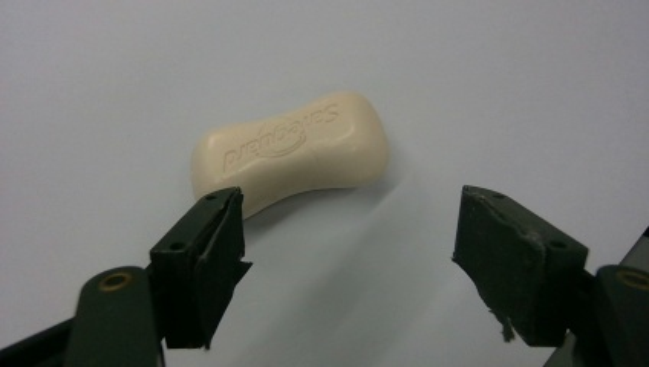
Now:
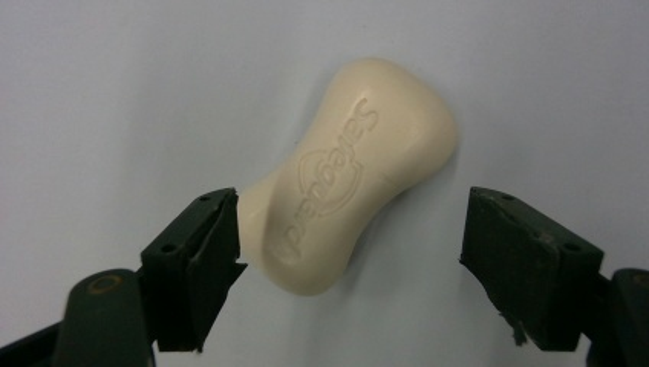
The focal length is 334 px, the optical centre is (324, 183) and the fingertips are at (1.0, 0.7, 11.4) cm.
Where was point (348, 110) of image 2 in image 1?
[320, 110]
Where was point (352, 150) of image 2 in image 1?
[307, 127]
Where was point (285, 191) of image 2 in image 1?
[248, 130]
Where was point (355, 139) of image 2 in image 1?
[314, 122]
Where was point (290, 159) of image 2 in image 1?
[265, 117]
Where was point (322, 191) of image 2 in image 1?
[270, 140]
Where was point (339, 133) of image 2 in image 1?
[307, 114]
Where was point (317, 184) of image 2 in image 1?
[271, 135]
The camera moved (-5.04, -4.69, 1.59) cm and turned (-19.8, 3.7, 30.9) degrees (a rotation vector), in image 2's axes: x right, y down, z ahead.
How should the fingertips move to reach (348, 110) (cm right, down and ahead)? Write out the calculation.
Match in image 1: (320, 110)
Lens distortion: small
With the camera's turn undone = (320, 110) rotated by (19.8, -3.7, -30.9) degrees = (221, 0)
Shift in x = 221 − 348 = -127 px
Pixels from centre = 221 − 324 = -103 px
Depth = (focal length × move right − pixels from centre × move ahead) ÷ shift = (334 × (-5.04) − (-103) × 1.59) ÷ (-127) = (-1683.36 − (-163.77)) ÷ (-127) = -1519.59 ÷ (-127) = 12.0 cm
Right of the camera = (x − centre x) × depth ÷ focal length = (348 − 324) × 12.0 ÷ 334 = 0.9 cm
Down from the camera = (y − centre y) × depth ÷ focal length = (110 − 183) × 12.0 ÷ 334 = -2.6 cm
From the fingertips = (right, down, depth) − fingertips = (0.9, -2.6, 12.0) − (1.0, 0.7, 11.4) = (-0.1, -3.3, 0.6) cm
Would the fingertips close on that exact spot? no
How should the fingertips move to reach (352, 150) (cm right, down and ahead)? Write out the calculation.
Match in image 1: (307, 127)
Lens distortion: small
With the camera's turn undone = (307, 127) rotated by (19.8, -3.7, -30.9) degrees = (220, 27)
Shift in x = 220 − 352 = -132 px
Pixels from centre = 220 − 324 = -104 px
Depth = (focal length × move right − pixels from centre × move ahead) ÷ shift = (334 × (-5.04) − (-104) × 1.59) ÷ (-132) = (-1683.36 − (-165.36)) ÷ (-132) = -1518 ÷ (-132) = 11.5 cm
Right of the camera = (x − centre x) × depth ÷ focal length = (352 − 324) × 11.5 ÷ 334 = 1.0 cm
Down from the camera = (y − centre y) × depth ÷ focal length = (150 − 183) × 11.5 ÷ 334 = -1.1 cm
From the fingertips = (right, down, depth) − fingertips = (1.0, -1.1, 11.5) − (1.0, 0.7, 11.4) = (0.0, -1.8, 0.1) cm
Would the fingertips close on that exact spot? maybe
